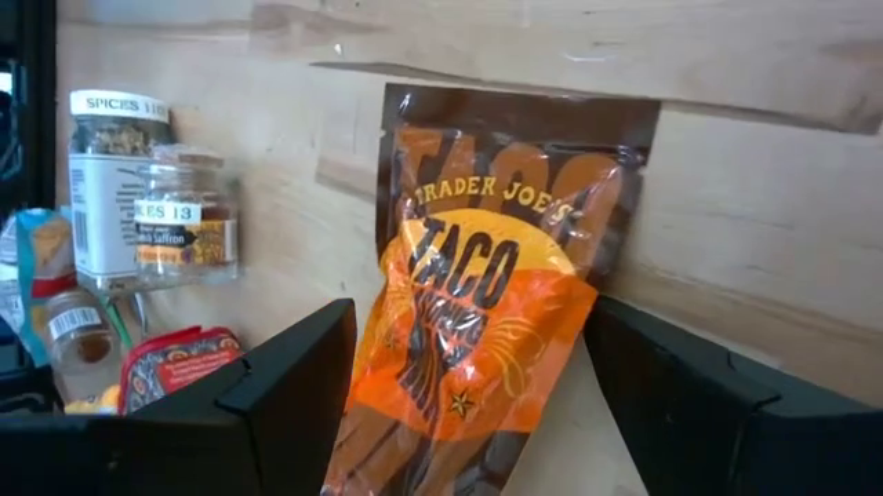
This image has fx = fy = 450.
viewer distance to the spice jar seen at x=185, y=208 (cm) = 18.9
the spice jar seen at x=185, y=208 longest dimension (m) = 0.061
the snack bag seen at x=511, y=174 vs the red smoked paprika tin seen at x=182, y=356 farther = red smoked paprika tin
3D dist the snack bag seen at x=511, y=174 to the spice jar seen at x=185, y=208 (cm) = 14.5
